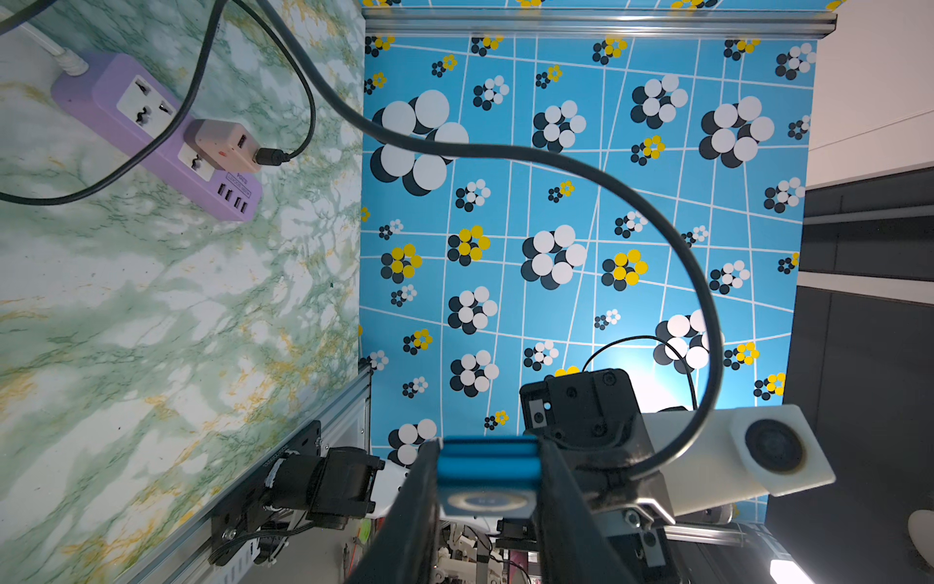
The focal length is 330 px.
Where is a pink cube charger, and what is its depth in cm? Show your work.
Location: (223, 144)
Endpoints: (220, 169), (226, 121)
Apparent size = √((226 − 220)² + (169 − 121)²) = 48 px
Actual size ≈ 4.3 cm
Distance = focal length × actual size ÷ apparent size = 330 × 4.3 ÷ 48 = 29.6 cm
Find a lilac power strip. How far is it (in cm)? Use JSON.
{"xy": [148, 133], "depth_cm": 25.9}
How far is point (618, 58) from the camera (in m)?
0.711
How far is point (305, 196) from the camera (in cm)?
51.0
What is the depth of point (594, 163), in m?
0.729
